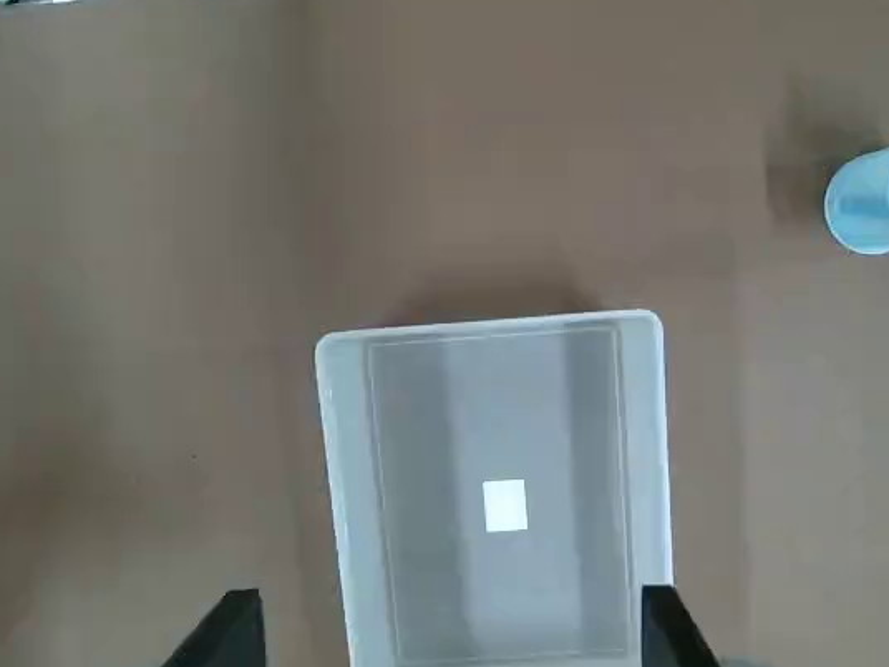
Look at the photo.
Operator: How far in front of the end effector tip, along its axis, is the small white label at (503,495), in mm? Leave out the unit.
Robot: 384
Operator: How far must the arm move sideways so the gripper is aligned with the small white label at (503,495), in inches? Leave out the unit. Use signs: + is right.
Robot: 0.6
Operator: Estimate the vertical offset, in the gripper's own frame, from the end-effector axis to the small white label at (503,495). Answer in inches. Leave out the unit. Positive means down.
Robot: 4.0
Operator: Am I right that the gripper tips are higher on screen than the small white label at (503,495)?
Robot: no
